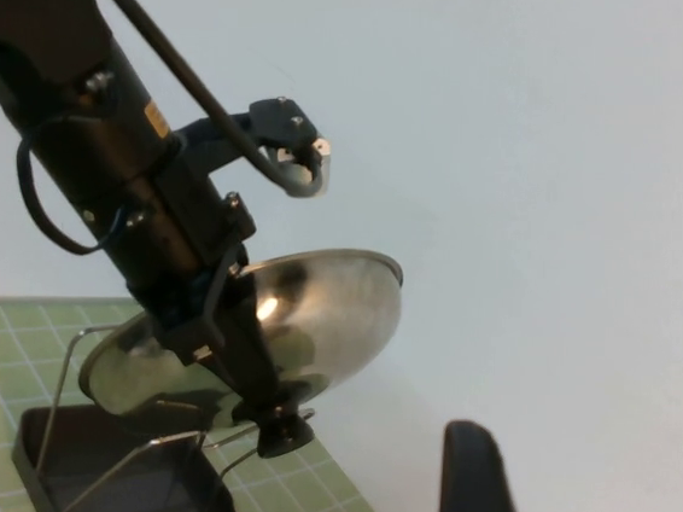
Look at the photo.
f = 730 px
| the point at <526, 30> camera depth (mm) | 591 |
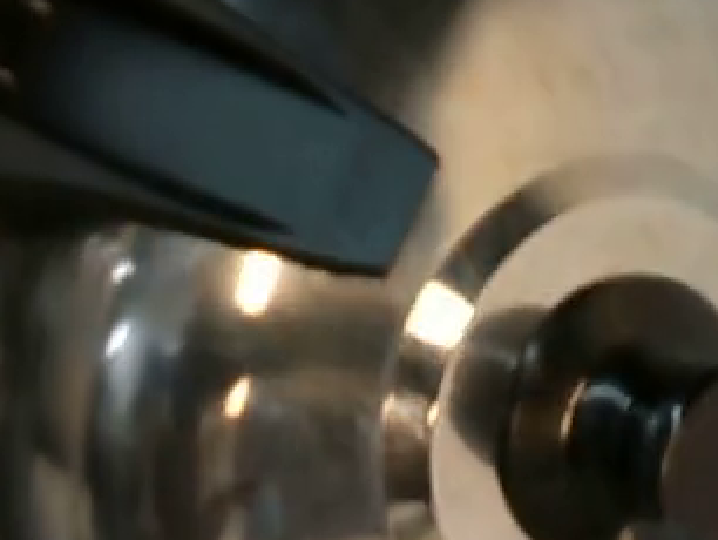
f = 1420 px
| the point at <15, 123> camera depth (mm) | 198 |
